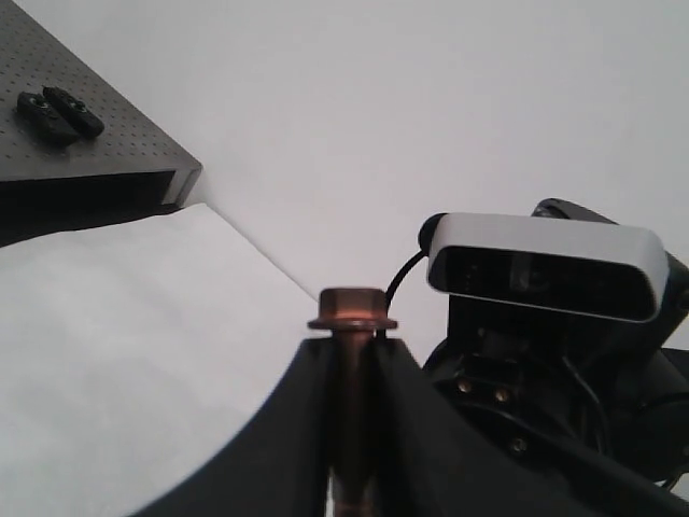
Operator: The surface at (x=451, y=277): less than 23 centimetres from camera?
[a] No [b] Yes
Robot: [b] Yes
